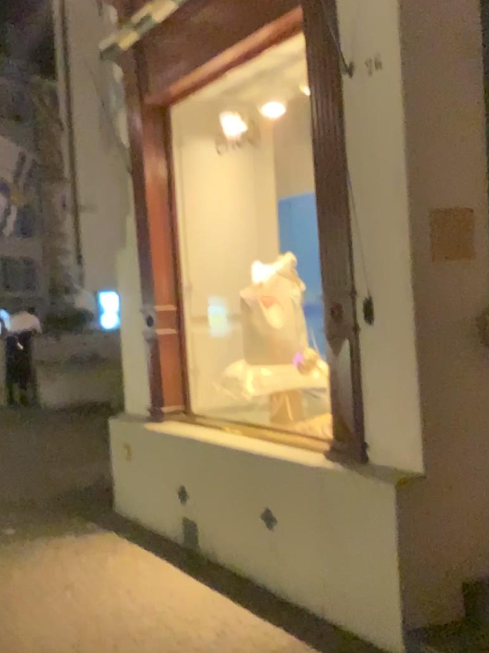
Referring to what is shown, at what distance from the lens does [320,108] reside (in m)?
4.47

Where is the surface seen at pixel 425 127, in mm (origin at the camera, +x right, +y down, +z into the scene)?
(703, -773, 4031)

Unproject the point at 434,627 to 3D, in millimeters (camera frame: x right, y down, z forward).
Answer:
(744, 1177, 4010)

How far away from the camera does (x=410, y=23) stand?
401 centimetres

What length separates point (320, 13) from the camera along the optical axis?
446 centimetres

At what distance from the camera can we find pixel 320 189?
14.9 ft

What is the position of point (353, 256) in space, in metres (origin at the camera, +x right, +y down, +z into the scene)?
(0.47, -0.30, 4.44)

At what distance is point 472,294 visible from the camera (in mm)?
4158

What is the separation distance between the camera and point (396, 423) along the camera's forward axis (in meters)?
4.07

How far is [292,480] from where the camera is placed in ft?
15.9

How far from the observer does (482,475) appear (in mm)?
4203

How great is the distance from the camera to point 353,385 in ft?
14.8
